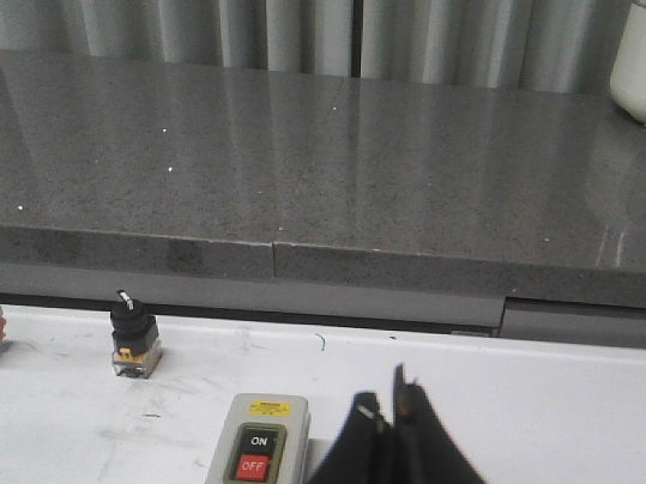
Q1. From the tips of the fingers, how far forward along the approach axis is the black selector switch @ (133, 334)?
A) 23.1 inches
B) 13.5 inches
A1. B

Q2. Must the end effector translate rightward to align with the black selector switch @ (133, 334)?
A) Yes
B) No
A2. B

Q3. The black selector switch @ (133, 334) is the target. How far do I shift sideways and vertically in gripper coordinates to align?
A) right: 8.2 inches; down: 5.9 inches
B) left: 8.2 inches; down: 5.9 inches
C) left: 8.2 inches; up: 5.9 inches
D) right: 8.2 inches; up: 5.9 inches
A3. B

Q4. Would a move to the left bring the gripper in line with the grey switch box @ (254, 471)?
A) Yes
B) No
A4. A

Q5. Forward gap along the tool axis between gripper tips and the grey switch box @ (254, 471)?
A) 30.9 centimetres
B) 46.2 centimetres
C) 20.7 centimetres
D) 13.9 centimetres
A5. C

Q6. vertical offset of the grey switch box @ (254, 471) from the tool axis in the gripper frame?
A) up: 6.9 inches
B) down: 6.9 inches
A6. B

